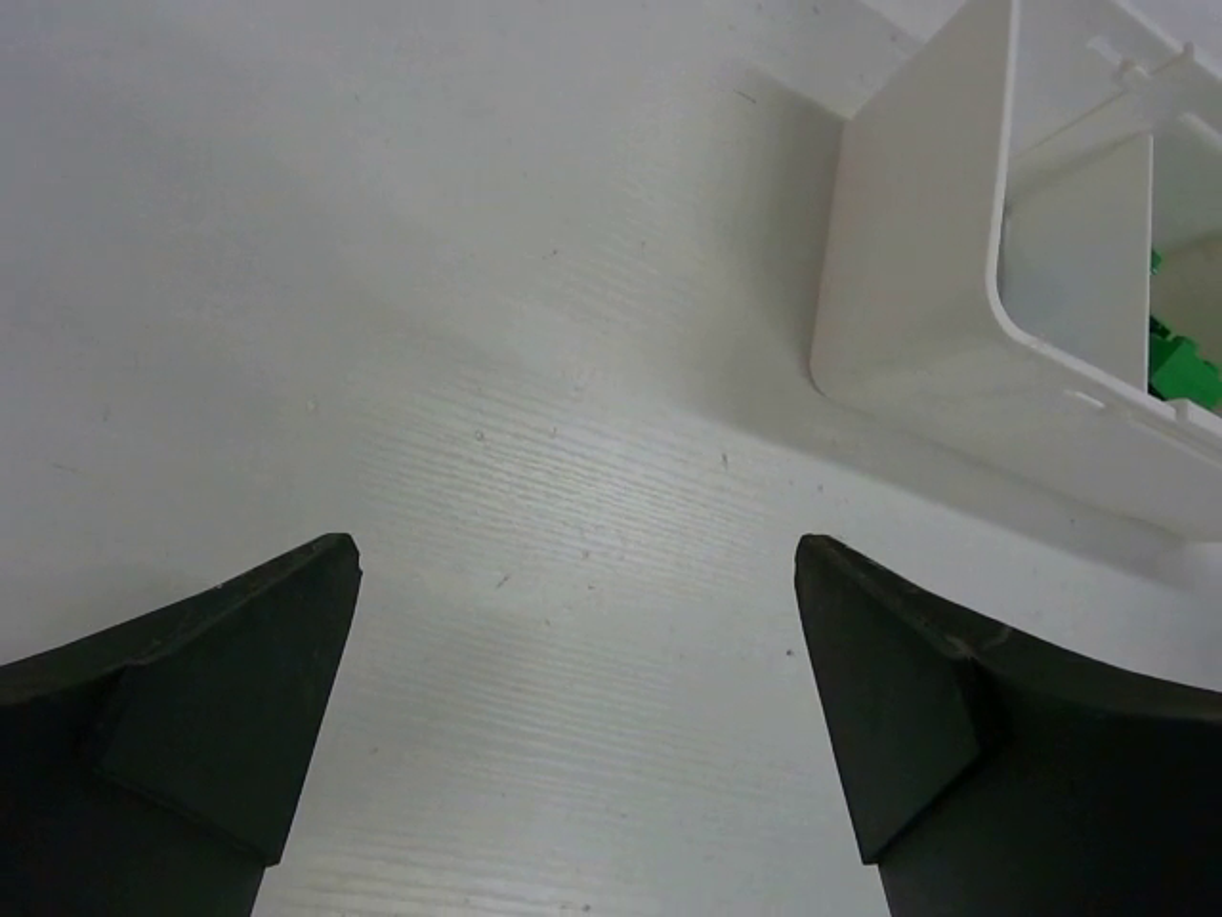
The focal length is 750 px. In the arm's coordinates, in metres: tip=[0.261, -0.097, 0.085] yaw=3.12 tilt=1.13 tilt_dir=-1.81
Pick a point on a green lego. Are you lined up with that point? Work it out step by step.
Green lego: at (1188, 369)
Going straight down, the gripper lands at: (480, 573)
Offset right in the picture ≈ 0.261 m
Offset up in the picture ≈ 0.080 m
Picture right, in the arm's axes = (cos(yaw), sin(yaw)) = (cos(3.12), sin(3.12)) = (-1.000, 0.022)
Picture up, in the arm's axes = (-sin(yaw), cos(yaw)) = (-0.022, -1.000)
Move = offset right × picture right + offset up × picture up = 0.261 × (-1.000, 0.022) + 0.080 × (-0.022, -1.000) = (-0.263, -0.074) m
New position = tip + move = (0.261, -0.097) + (-0.263, -0.074) = (-0.002, -0.171) m
Distance to move = √((-0.263)² + (-0.074)²) = 0.273 m
Lined up (within 0.02 m)? 0.273 ≥ 0.02, so no
